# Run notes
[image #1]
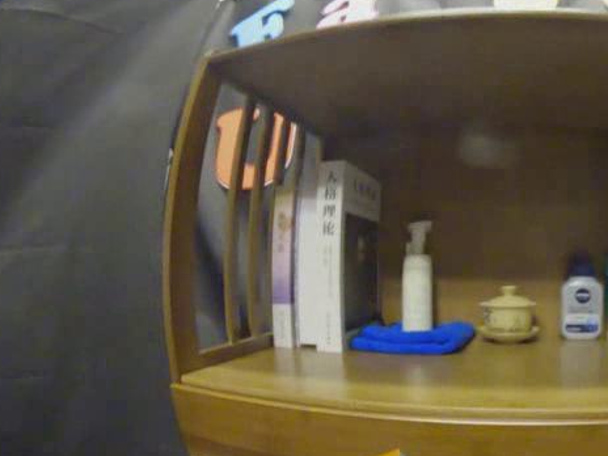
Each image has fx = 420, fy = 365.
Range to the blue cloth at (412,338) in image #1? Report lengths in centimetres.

Somewhere near 48.6 cm.

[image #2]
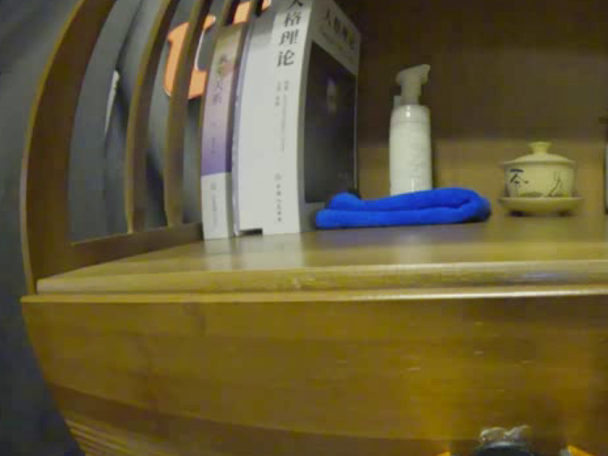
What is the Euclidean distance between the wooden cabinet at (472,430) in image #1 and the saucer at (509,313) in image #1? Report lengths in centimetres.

roughly 28.9 cm

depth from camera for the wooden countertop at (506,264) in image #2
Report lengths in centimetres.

11.6 cm.

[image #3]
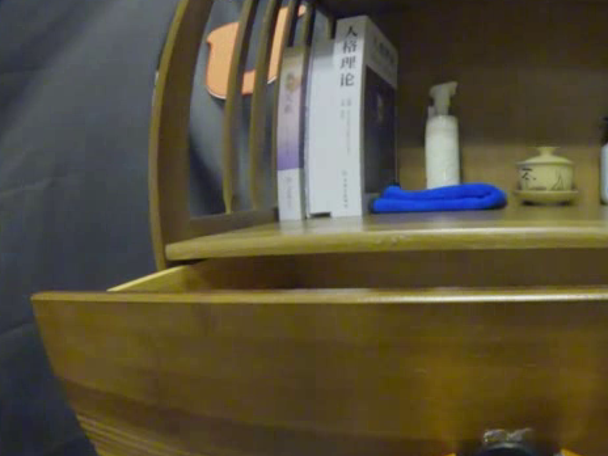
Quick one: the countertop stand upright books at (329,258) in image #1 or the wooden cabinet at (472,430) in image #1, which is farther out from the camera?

The countertop stand upright books lie farther out.

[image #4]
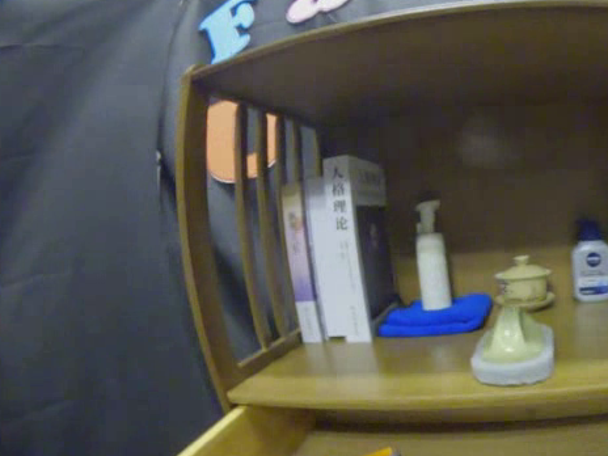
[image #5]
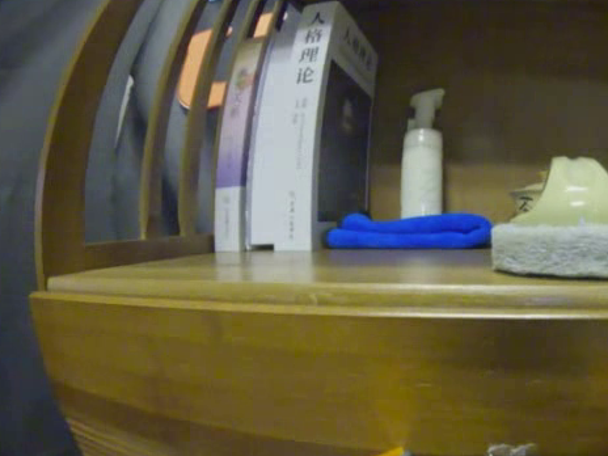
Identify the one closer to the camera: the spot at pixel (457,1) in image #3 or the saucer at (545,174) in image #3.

The saucer at (545,174) in image #3 is closest.

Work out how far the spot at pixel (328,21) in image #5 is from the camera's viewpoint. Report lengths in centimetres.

36.0 cm, roughly.

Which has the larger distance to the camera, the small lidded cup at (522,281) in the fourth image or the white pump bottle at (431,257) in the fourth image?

The more distant is the white pump bottle.

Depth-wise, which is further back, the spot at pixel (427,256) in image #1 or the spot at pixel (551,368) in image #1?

The spot at pixel (427,256) in image #1 is the farther one.

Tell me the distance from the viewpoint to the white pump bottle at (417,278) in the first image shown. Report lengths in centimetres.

About 59.3 cm.

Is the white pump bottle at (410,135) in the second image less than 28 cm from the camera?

no

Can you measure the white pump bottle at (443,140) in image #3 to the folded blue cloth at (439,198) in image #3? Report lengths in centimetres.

My estimate is 13.2 cm.

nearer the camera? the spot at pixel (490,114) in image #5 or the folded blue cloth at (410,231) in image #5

The folded blue cloth at (410,231) in image #5, it seems.

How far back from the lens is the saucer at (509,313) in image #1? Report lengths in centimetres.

49.5 cm.

